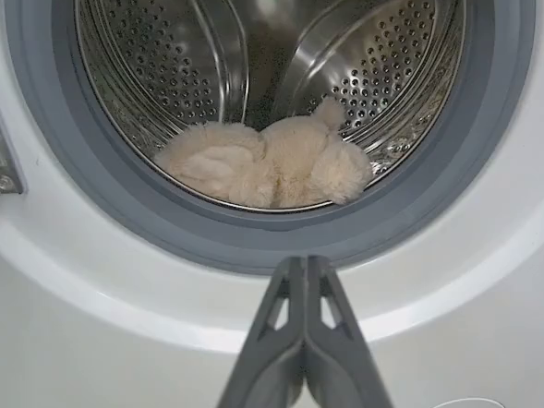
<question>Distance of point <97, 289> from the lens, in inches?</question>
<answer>Approximately 15.7 inches</answer>
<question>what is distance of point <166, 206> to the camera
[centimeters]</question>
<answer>Approximately 39.9 centimeters</answer>
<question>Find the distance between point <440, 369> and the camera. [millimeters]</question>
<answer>Approximately 431 millimeters</answer>
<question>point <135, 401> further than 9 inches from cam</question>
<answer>Yes</answer>
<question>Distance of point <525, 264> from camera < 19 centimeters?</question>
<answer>No</answer>
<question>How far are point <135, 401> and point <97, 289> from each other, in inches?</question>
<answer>Approximately 5.4 inches</answer>
